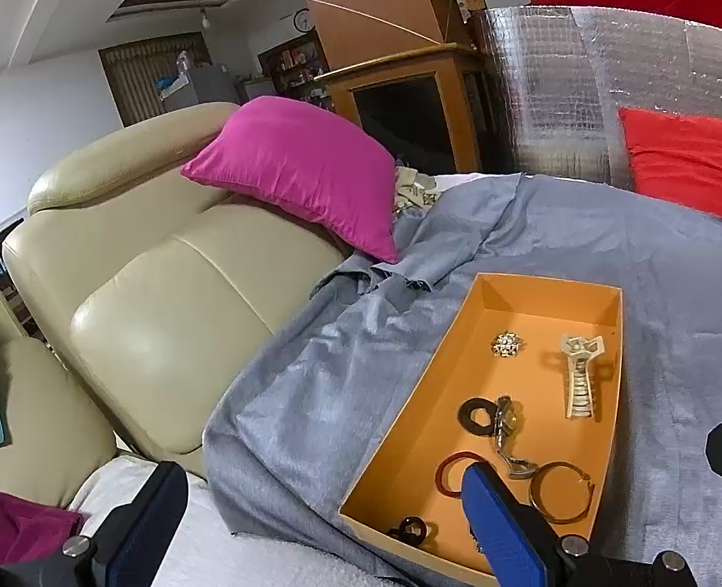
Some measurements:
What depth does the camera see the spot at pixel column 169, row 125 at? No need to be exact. Around 64 cm.
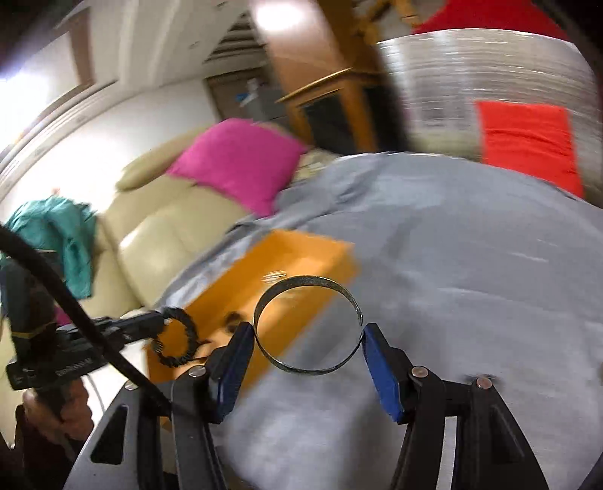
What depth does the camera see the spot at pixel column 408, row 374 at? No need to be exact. Around 9 cm.
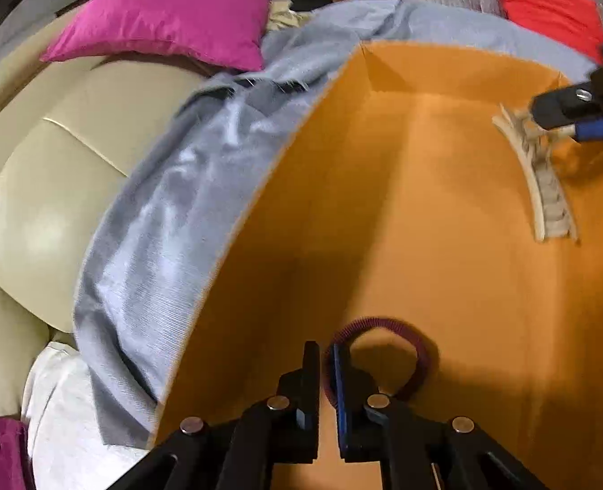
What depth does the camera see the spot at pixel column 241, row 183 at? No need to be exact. Around 24 cm.
